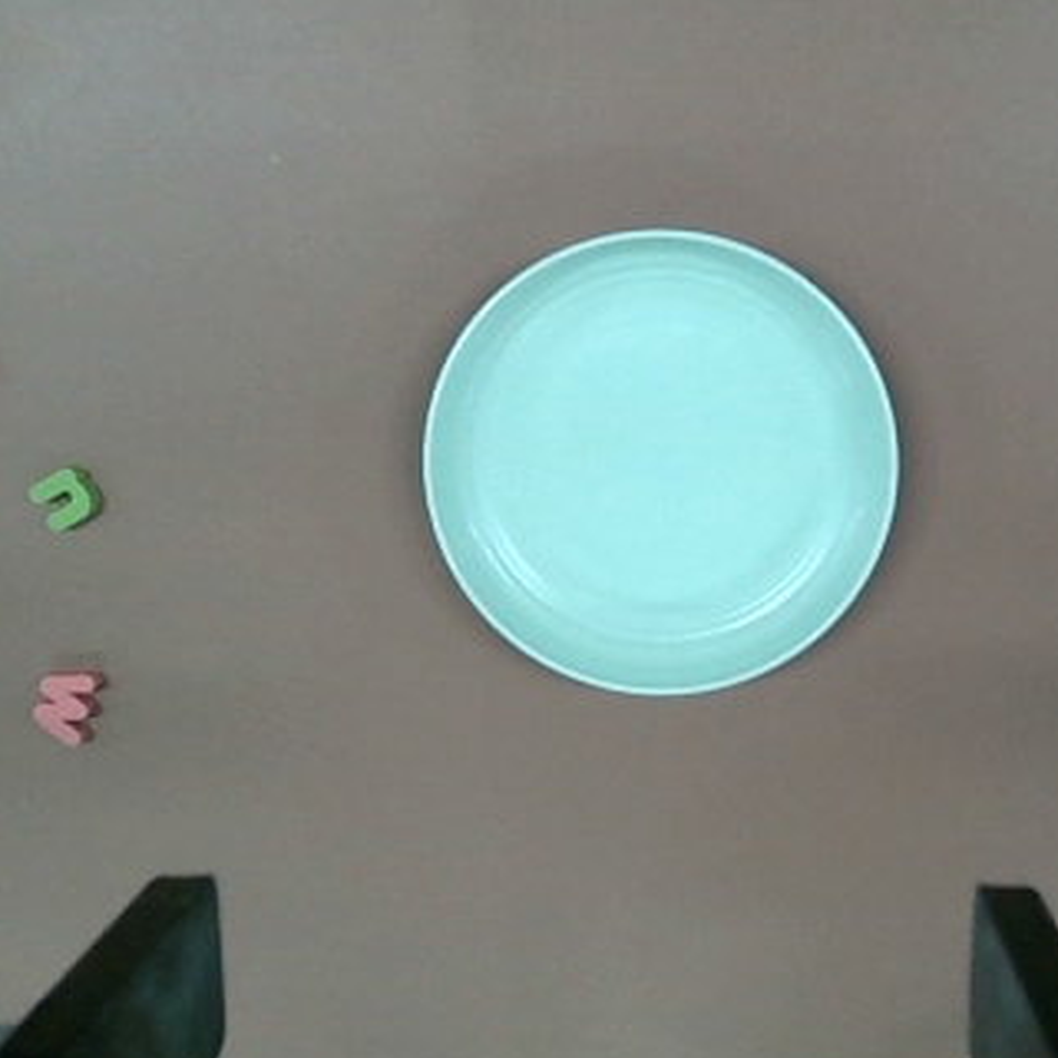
Measured across, the blue plate at pixel <659, 418> comes to 20 centimetres.
Seen from the camera, the blue plate at pixel <659, 418> lies at a depth of 55 centimetres.
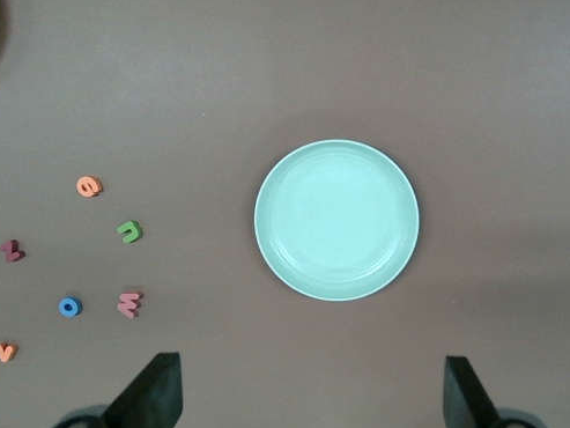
Seen from the camera, the blue plate at pixel <337, 206> lies at a depth of 56 centimetres.
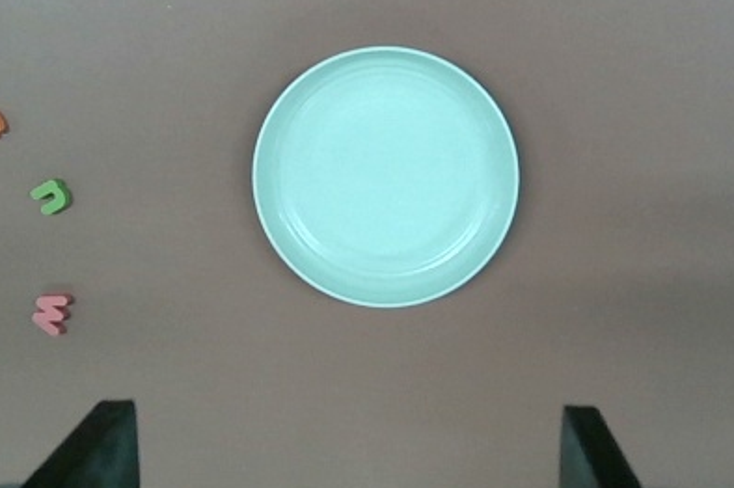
Seen from the camera, the blue plate at pixel <384, 155> lies at a depth of 56 centimetres.
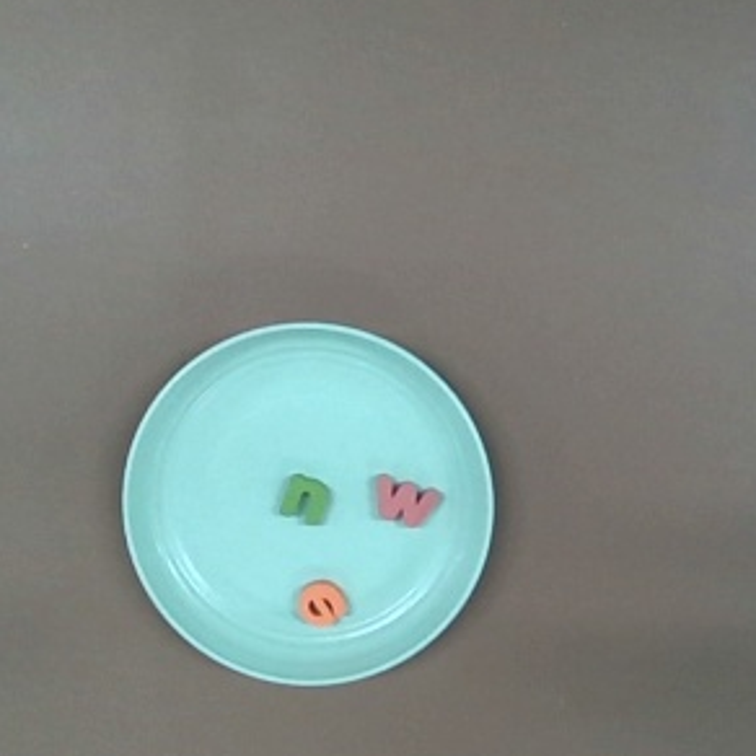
Seen from the camera, the blue plate at pixel <322, 402> lies at a depth of 55 centimetres.
